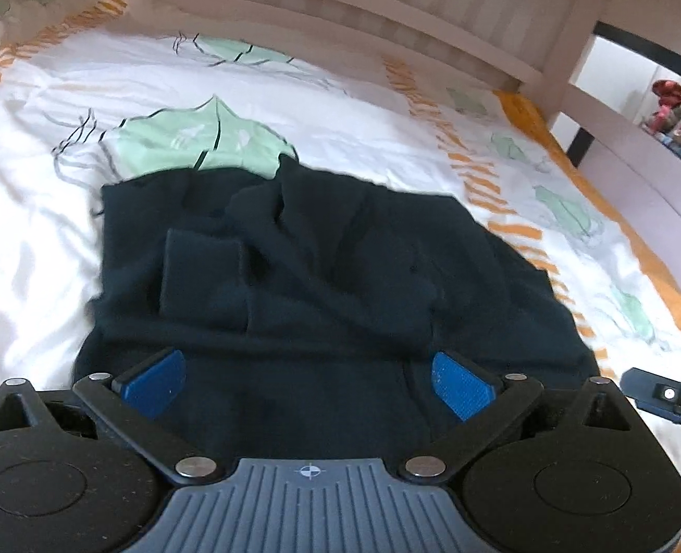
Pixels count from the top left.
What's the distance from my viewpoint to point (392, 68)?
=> Roughly 96.3 centimetres.
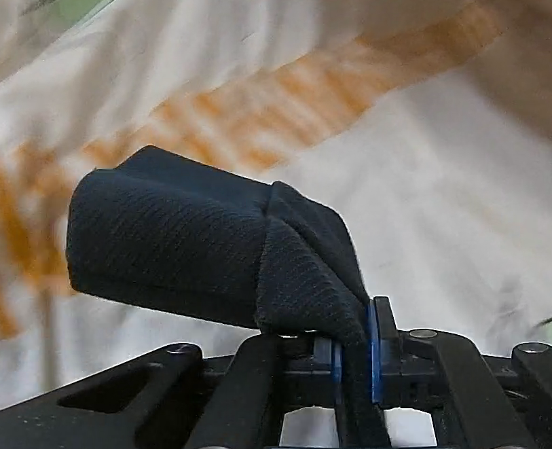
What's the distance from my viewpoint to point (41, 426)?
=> Roughly 7.0 centimetres.
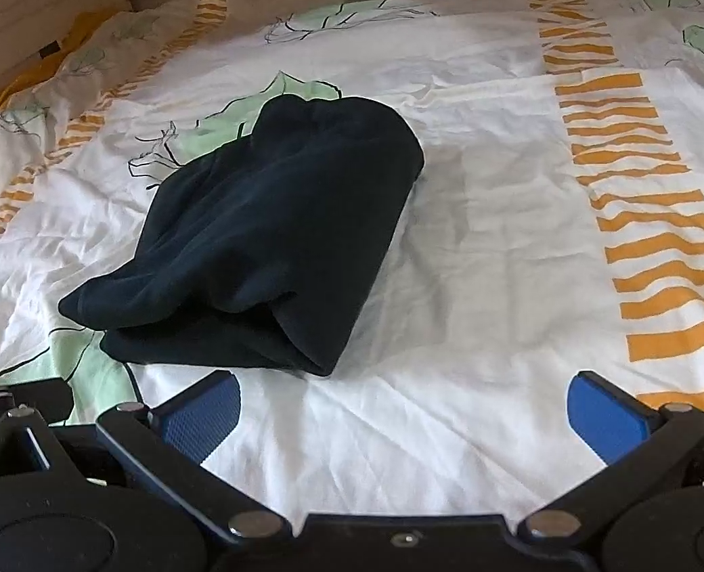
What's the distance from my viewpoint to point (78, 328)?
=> Roughly 37.8 centimetres.
